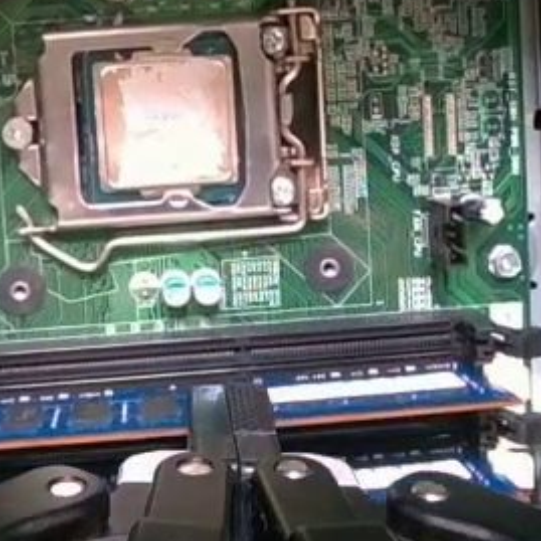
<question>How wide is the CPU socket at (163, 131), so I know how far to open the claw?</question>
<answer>5.1 cm</answer>
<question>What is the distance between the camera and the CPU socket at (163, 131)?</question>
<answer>18.6 cm</answer>
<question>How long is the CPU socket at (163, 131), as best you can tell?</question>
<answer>7.2 cm</answer>
